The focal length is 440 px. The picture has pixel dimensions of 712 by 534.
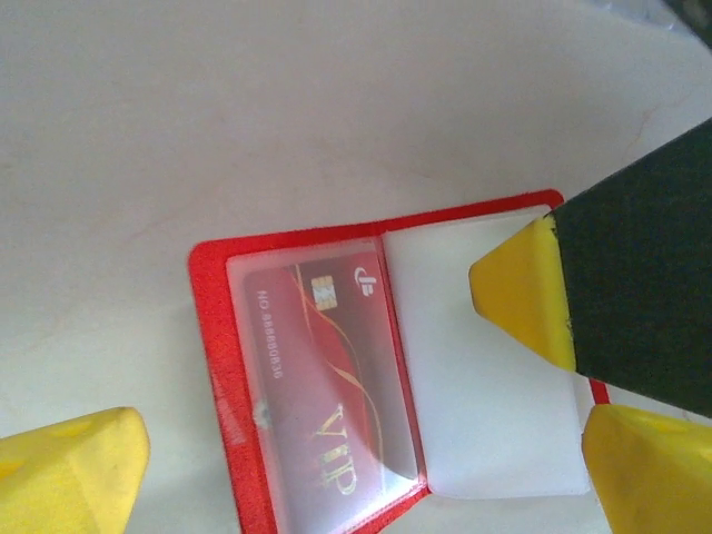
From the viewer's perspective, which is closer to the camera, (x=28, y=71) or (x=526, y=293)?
(x=526, y=293)

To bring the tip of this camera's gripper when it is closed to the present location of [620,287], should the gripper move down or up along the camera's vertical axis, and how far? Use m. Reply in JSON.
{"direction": "up", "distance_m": 0.031}

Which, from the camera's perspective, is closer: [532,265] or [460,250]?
[532,265]

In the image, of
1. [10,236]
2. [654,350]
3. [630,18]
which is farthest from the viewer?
[630,18]

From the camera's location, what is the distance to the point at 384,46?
0.586 feet

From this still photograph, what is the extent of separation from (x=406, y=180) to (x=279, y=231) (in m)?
0.055

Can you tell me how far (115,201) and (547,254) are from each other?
0.454 ft

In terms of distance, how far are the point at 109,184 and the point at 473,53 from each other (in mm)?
155

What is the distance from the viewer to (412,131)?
17.9cm

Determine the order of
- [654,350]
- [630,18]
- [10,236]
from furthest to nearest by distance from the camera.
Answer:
[630,18], [10,236], [654,350]

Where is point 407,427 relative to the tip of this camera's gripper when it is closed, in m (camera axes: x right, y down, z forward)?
(0.018, 0.026, 0.070)

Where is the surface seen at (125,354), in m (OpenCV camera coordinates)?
(-0.079, 0.030, 0.147)

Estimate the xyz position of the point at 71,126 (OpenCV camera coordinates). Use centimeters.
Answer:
(-9.8, -4.8, 14.9)

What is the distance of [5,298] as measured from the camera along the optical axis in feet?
0.461

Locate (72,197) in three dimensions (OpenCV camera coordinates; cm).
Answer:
(-9.6, -2.3, 14.7)

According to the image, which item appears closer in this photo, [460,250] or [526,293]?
[526,293]

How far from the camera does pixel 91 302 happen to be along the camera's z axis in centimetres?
14.6

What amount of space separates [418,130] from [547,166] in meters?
0.062

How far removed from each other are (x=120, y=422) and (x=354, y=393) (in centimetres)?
8.2

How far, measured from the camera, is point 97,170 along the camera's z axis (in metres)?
0.150

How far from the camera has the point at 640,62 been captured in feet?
0.689

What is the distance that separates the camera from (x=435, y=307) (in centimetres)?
16.2

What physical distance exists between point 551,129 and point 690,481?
164 mm

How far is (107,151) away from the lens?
0.151 metres

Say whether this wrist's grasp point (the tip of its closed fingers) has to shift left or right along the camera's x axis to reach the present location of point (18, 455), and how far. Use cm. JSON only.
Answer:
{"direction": "left", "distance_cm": 5.7}

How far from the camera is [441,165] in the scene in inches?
7.11

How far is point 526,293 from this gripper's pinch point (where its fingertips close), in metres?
0.048
